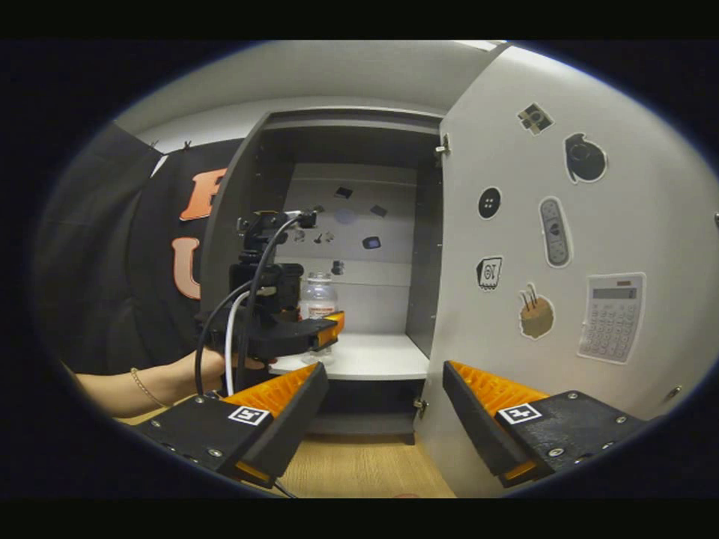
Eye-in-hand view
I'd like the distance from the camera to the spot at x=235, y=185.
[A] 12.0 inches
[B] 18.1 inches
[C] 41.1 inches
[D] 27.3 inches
[A]
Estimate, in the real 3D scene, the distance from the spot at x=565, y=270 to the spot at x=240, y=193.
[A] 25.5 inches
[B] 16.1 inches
[B]
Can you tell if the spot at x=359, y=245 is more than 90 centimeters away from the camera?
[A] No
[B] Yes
[A]
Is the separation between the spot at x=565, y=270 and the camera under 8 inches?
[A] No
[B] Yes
[B]
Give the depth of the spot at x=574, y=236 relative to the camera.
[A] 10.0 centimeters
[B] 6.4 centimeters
[A]
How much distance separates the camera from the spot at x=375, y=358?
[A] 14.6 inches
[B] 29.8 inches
[A]
